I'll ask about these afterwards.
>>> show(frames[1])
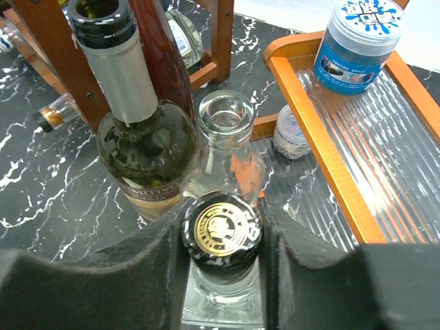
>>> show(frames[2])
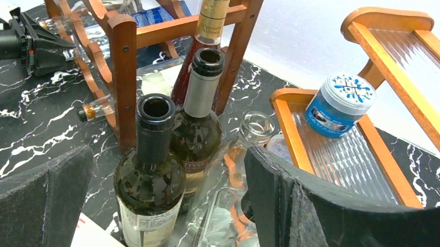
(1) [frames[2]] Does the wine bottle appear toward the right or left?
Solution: left
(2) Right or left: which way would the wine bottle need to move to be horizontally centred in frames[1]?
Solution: right
